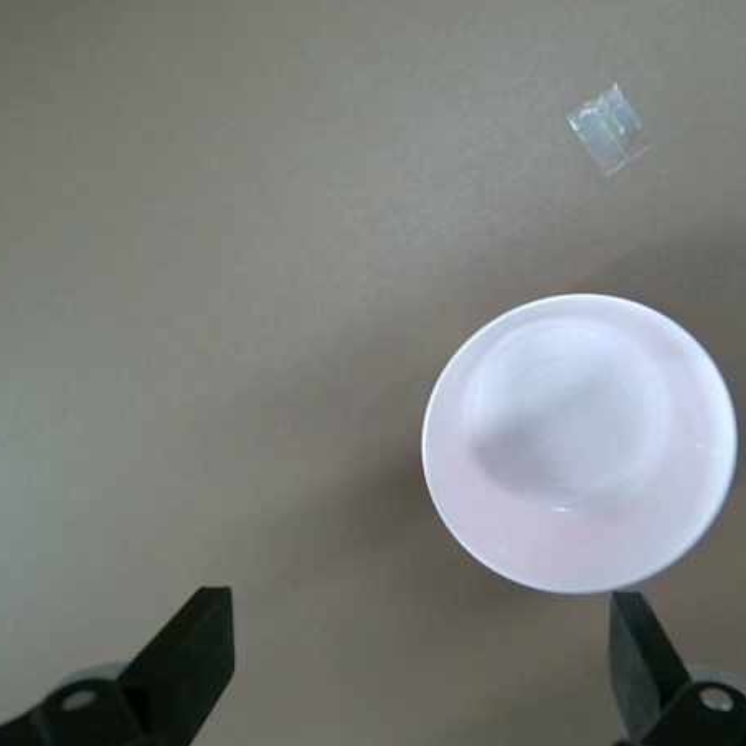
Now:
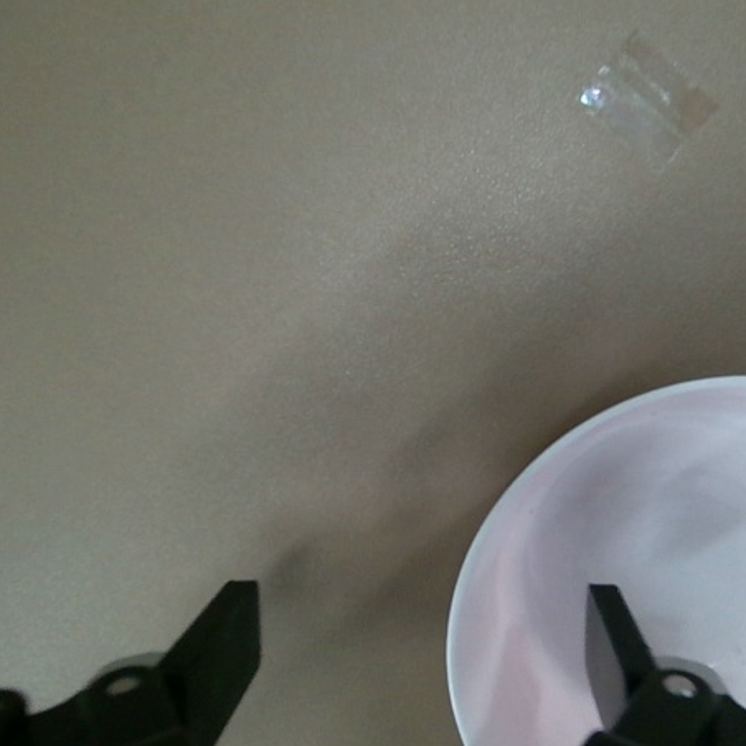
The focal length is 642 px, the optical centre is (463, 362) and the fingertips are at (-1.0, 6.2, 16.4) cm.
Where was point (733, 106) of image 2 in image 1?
[661, 143]
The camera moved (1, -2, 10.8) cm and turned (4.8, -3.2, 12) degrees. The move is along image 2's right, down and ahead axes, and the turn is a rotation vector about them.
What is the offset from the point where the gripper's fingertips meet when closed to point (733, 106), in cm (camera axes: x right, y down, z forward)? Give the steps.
In image 1: (661, 143)
Lens distortion: small
Corrected for the turn = (661, 143) rotated by (-4.8, 3.2, -12) degrees = (651, 159)
Shift in x = 651 - 733 = -82 px
Pixels from centre = 651 - 463 = 188 px
Depth = (focal length * move right - pixels from centre * move ahead) / shift = (642 * 1 - 188 * 10.8) / (-82) = (642 - 2030.4) / (-82) = -1388.4 / (-82) = 16.9 cm
Right of the camera = (x - centre x) * depth / focal length = (733 - 463) * 16.9 / 642 = 7.1 cm
Down from the camera = (y - centre y) * depth / focal length = (106 - 362) * 16.9 / 642 = -6.7 cm
Offset = (right, down, depth) - fingertips = (7.1, -6.7, 16.9) - (-1.0, 6.2, 16.4) = (8.1, -12.9, 0.5) cm
Between the fingers? no
